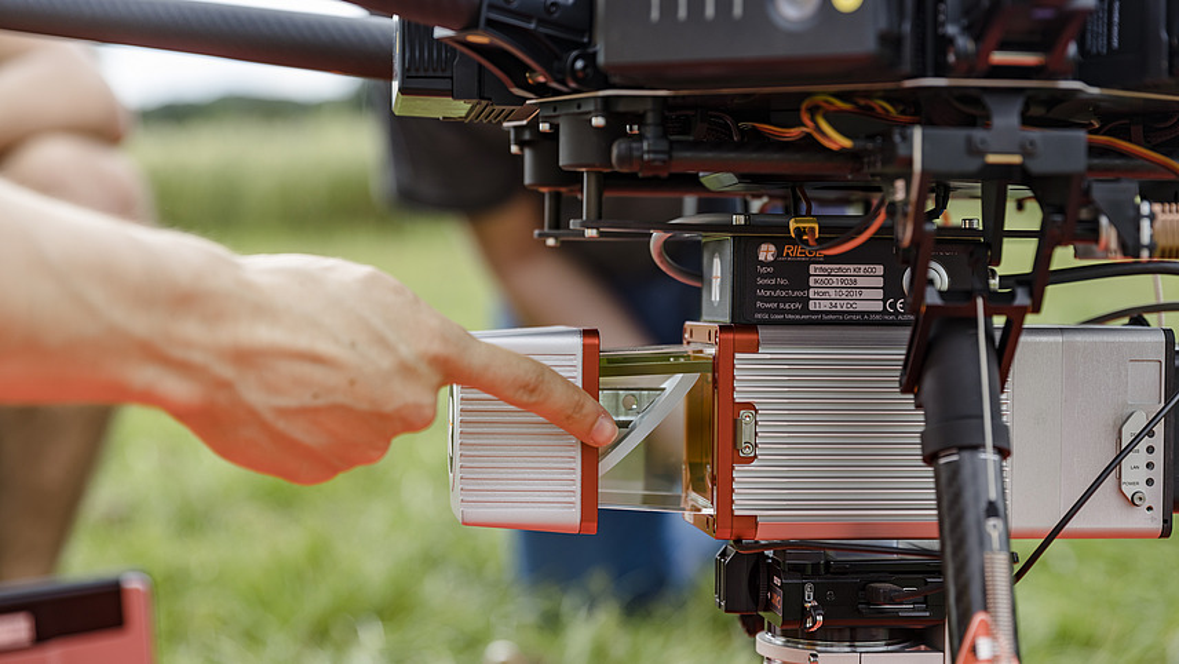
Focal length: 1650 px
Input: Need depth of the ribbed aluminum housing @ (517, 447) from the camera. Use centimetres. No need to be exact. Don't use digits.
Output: seventy-six centimetres
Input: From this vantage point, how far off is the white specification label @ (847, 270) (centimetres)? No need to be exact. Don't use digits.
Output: seventy-seven centimetres
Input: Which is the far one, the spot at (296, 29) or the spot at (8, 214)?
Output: the spot at (296, 29)
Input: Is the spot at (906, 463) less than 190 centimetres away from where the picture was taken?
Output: yes
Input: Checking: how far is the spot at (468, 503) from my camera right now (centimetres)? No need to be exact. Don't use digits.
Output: seventy-six centimetres
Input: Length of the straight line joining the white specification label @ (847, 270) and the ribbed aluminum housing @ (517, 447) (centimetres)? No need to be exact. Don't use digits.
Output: eighteen centimetres
